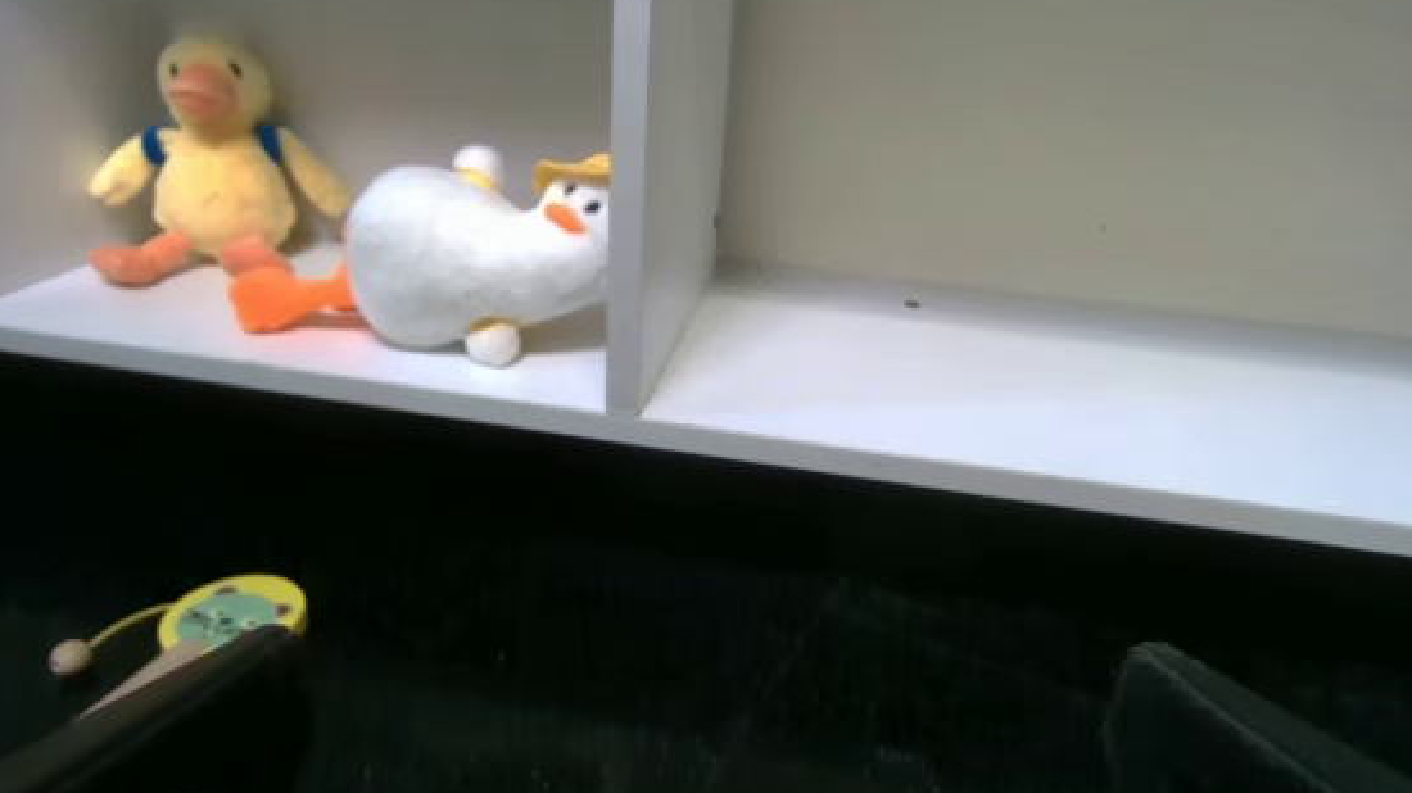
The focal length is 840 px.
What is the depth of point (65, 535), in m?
0.385
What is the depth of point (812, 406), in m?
0.343
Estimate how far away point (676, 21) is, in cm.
30.0
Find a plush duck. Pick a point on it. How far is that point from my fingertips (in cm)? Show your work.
Where the fingertips would meet: at (714, 648), depth ≈ 9.9 cm
Plush duck: at (216, 160), depth ≈ 41.7 cm
Ahead = object depth - fingertip depth = 41.7 - 9.9 = 31.8 cm
Right of the fingertips ≈ -24.8 cm
Down from the fingertips ≈ -14.6 cm
Distance = √(ahead² + right² + down²) = √(31.8² + (-24.8)² + (-14.6)²) = 42.9 cm
